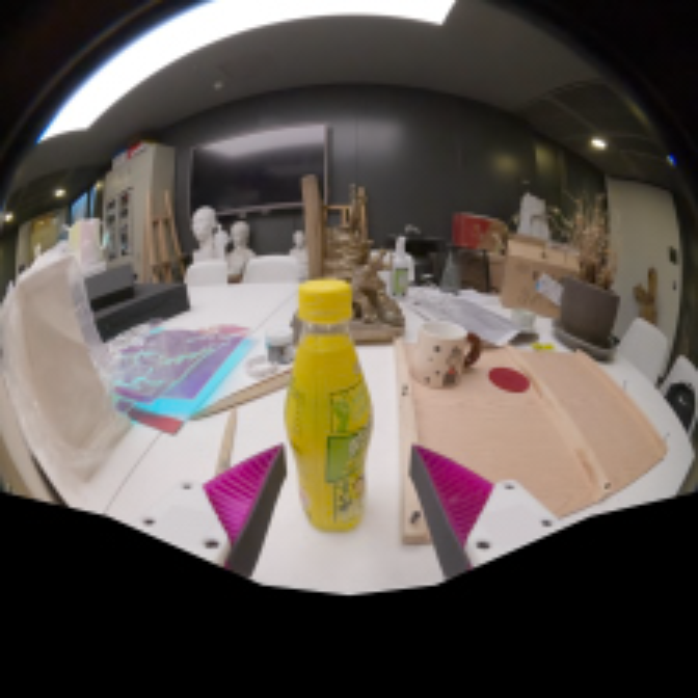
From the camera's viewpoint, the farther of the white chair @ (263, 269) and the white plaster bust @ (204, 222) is the white plaster bust.
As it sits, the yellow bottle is 22.2cm tall.
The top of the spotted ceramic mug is 9.2cm above the table.
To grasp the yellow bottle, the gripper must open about 5.1cm.
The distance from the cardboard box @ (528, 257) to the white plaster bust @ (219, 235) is 247.5cm.
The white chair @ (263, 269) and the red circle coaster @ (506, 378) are 151.2cm apart.
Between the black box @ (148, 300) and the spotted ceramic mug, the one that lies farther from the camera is the black box.
